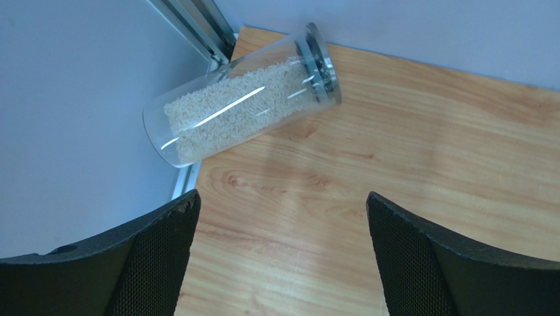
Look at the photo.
Check: the surface at column 252, row 39 nearer than 40 cm to camera?
Yes

Need depth of the surface at column 346, row 41 from the camera.
26.0 cm

what's the real distance the surface at column 185, row 118 to the surface at column 291, row 158
10.5 cm

From the camera, how far is the surface at column 405, row 108?
25.4 cm

